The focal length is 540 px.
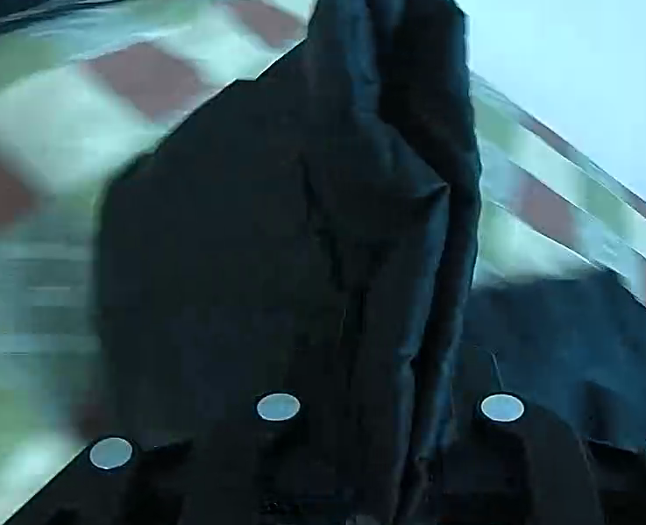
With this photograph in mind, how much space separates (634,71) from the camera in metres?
0.688

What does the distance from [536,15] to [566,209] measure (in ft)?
1.073

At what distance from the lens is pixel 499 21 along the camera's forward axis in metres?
0.735

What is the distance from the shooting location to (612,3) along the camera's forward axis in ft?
2.134

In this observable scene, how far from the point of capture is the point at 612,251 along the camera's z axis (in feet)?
1.953

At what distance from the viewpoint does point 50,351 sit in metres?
0.252

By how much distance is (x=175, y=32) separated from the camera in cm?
49.1

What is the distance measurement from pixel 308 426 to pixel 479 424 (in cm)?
2.6

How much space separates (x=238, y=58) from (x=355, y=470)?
1.658 ft

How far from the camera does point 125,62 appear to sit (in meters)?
0.426

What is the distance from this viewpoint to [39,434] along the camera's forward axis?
8.74 inches

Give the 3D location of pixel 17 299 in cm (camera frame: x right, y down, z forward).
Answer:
(-16.6, 2.6, 25.9)

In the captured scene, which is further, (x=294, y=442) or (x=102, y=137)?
(x=102, y=137)

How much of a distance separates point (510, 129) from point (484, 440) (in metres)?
0.683

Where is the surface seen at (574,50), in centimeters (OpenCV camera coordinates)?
(38.1, -31.7, 71.0)

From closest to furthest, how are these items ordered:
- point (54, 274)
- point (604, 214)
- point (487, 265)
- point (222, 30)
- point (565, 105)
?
point (54, 274)
point (487, 265)
point (222, 30)
point (604, 214)
point (565, 105)

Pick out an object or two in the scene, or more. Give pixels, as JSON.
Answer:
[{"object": "jacket", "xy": [341, 200]}]

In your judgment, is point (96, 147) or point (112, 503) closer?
point (112, 503)
